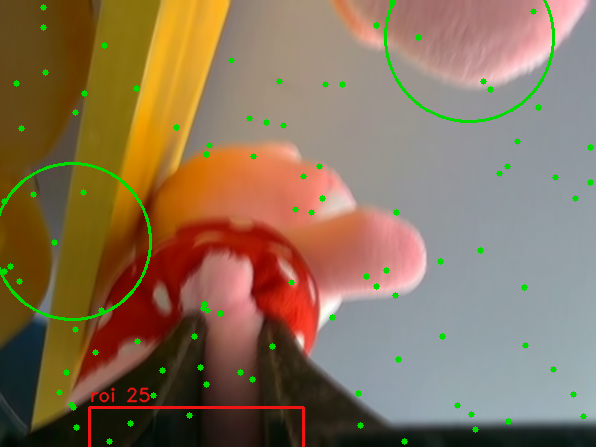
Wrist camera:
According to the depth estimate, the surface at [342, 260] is 0.18 metres from the camera.
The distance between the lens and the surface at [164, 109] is 0.18 metres.
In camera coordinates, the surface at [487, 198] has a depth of 0.42 metres.
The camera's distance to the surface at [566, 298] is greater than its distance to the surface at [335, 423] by 0.39 metres.
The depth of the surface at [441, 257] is 0.46 metres.
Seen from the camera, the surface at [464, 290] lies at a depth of 0.48 metres.
